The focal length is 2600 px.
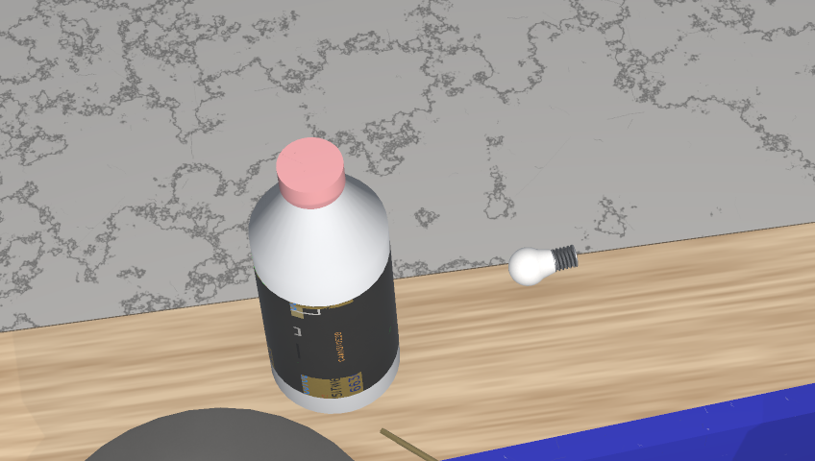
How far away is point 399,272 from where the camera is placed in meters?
2.11

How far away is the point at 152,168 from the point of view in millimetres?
2181

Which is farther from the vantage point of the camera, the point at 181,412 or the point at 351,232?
the point at 181,412

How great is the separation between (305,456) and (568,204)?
926mm

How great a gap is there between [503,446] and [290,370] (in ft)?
0.36

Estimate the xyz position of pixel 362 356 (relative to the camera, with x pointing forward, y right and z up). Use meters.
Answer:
(1.234, -0.021, -0.060)

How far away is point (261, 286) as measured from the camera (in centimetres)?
120.2

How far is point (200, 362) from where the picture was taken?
129.0 centimetres

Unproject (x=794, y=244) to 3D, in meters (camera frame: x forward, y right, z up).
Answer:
(1.313, 0.195, -0.007)

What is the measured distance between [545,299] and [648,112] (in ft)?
2.98

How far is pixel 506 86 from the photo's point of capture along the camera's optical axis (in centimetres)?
221.2

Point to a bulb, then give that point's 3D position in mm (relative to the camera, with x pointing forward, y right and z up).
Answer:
[540,263], at (1294, 66, -17)

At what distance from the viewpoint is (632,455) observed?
1.01m

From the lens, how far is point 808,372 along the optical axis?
4.172 feet

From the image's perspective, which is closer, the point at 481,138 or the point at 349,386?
the point at 349,386

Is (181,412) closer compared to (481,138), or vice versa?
(181,412)

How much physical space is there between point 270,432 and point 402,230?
89.2cm

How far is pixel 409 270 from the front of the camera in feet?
6.93
